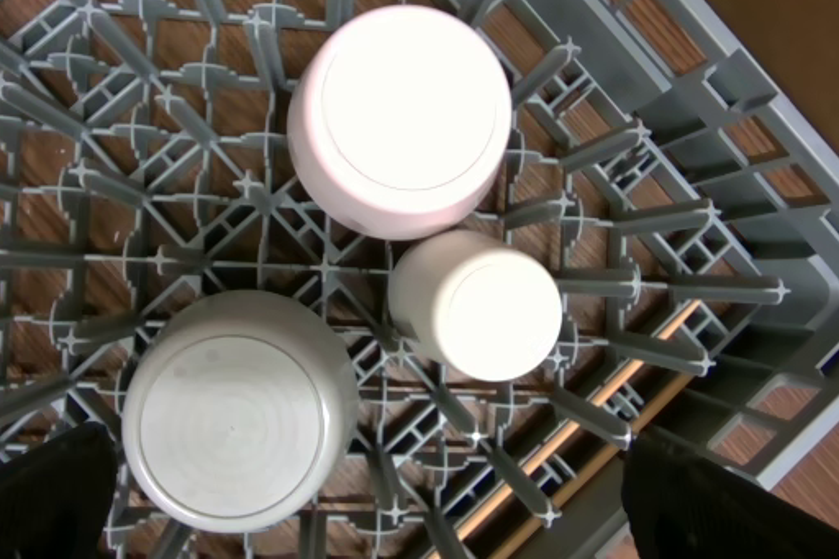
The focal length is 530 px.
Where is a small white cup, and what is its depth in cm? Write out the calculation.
Pixel: (474, 295)
Opposite edges: (449, 363), (502, 243)
Apparent size = √((502 − 449)² + (363 − 243)²) = 131 px
Real size ≈ 5.5 cm
Depth = focal length × real size ÷ apparent size = 530 × 5.5 ÷ 131 = 22.3 cm
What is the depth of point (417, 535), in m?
0.33
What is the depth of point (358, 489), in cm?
33.1
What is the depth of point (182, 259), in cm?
30.1
